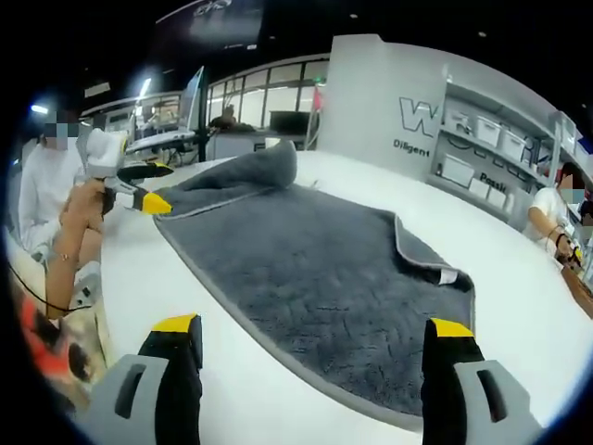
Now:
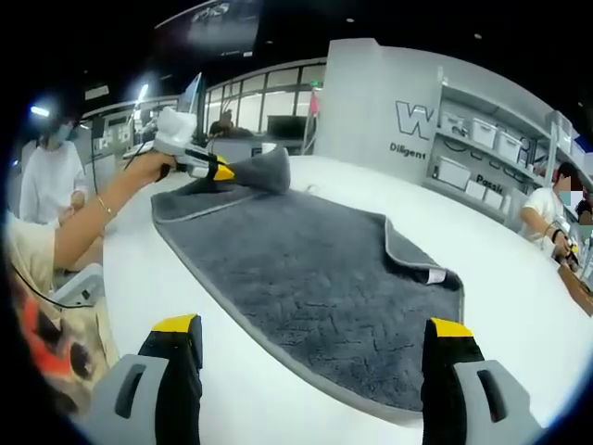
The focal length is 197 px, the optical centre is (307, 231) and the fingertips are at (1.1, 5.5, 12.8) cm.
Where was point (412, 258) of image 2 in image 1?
[424, 257]
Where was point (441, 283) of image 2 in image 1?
[452, 283]
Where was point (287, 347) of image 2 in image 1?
[298, 354]
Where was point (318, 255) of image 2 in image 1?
[327, 254]
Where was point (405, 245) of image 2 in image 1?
[415, 244]
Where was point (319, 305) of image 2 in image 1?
[331, 308]
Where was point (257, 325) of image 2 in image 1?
[264, 331]
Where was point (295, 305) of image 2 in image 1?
[305, 308]
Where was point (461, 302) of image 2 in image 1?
[472, 304]
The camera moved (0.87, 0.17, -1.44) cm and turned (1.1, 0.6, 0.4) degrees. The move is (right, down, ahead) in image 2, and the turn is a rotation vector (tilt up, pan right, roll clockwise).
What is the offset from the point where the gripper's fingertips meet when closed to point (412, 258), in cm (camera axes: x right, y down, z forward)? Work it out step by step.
Match in image 1: (424, 257)
Lens distortion: too large to triangulate
Estimated depth ≈ 25.9 cm
Right of the camera ≈ 15.5 cm
Down from the camera ≈ 4.0 cm
Offset = (right, down, depth) − fingertips = (15.5, 4.0, 25.9) − (1.1, 5.5, 12.8) = (14.4, -1.5, 13.1) cm
Between the fingers? no
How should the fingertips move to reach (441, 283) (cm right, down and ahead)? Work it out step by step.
Match in image 1: (452, 283)
Lens distortion: too large to triangulate
Estimated depth ≈ 22.8 cm
Right of the camera ≈ 19.3 cm
Down from the camera ≈ 7.5 cm
Offset = (right, down, depth) − fingertips = (19.3, 7.5, 22.8) − (1.1, 5.5, 12.8) = (18.2, 2.0, 10.0) cm
Between the fingers? no
